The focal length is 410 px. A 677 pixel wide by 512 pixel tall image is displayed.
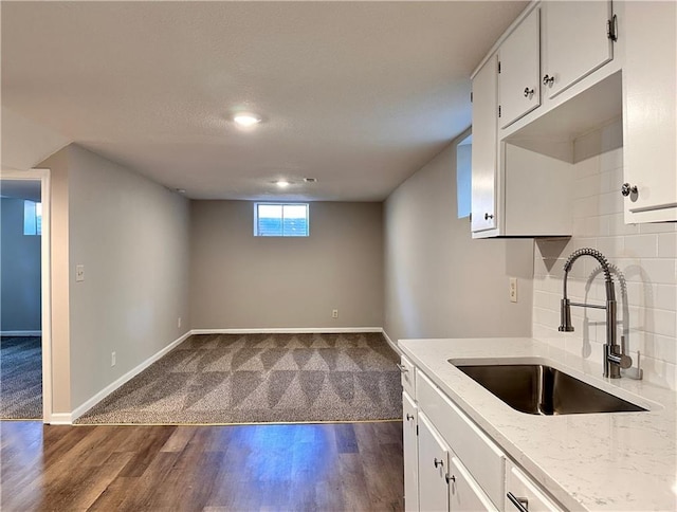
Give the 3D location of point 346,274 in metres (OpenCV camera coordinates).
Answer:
(0.13, 0.31, 6.75)

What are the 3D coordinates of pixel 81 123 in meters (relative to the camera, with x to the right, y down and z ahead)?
(-1.71, -0.88, 2.71)

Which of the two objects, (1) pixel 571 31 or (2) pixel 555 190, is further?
(2) pixel 555 190

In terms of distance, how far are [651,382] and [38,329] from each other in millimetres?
7669

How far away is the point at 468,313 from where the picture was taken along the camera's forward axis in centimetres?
285

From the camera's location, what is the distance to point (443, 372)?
4.91 ft

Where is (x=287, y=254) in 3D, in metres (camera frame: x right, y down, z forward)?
(-0.84, -0.03, 6.71)

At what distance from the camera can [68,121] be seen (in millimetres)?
2670

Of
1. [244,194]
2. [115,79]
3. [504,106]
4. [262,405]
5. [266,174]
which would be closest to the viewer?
[504,106]

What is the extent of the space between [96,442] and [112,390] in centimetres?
105

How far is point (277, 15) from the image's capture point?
149 centimetres

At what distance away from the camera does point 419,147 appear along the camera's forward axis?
11.0 ft

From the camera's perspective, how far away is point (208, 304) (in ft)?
21.7

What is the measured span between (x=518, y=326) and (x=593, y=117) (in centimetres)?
114

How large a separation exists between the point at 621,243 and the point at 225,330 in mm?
6050

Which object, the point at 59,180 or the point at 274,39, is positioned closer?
the point at 274,39

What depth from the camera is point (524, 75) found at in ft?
4.88

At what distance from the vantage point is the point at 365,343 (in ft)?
19.6

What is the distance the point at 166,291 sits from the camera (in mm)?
5422

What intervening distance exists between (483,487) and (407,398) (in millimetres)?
860

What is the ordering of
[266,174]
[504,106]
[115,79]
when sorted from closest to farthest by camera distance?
[504,106] → [115,79] → [266,174]

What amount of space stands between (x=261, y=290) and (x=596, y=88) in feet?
19.5

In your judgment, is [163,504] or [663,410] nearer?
[663,410]
